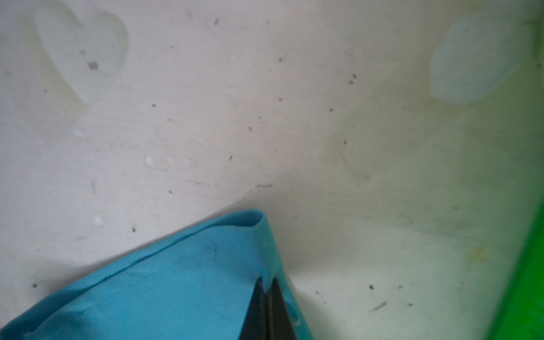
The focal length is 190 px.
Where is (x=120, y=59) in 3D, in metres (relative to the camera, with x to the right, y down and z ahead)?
(-0.058, -0.044, 0.075)

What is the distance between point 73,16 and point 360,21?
110mm

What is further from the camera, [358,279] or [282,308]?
[358,279]

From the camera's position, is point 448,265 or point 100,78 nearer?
point 100,78

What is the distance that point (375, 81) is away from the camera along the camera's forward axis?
8.1 centimetres

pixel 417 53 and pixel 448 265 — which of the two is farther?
pixel 448 265

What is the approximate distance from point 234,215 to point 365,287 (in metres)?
0.082

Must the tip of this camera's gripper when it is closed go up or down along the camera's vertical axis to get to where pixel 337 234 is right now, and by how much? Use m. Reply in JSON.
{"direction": "up", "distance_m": 0.024}

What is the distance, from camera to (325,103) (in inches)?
3.25

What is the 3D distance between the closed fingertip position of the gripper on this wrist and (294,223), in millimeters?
33

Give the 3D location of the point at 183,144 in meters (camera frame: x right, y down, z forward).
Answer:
(-0.037, -0.014, 0.084)

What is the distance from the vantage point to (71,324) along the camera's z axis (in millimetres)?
98

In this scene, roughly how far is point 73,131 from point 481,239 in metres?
0.204

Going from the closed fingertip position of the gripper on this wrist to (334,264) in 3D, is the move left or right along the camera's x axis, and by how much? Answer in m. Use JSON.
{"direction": "right", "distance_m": 0.037}

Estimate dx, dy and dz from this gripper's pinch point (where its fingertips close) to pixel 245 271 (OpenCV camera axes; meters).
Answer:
(-0.010, -0.007, 0.002)

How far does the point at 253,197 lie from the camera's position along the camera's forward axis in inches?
3.58

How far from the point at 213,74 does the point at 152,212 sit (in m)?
0.065

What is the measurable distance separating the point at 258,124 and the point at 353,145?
0.146 feet

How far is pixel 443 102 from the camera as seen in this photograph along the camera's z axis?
84 mm

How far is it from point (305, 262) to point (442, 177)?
3.09 inches

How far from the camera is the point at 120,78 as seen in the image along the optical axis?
77 mm

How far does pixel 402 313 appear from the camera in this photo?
111mm

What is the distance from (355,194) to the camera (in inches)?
3.65

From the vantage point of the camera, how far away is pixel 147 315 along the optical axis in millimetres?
101

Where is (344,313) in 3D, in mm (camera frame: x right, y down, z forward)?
(45, 72, 109)
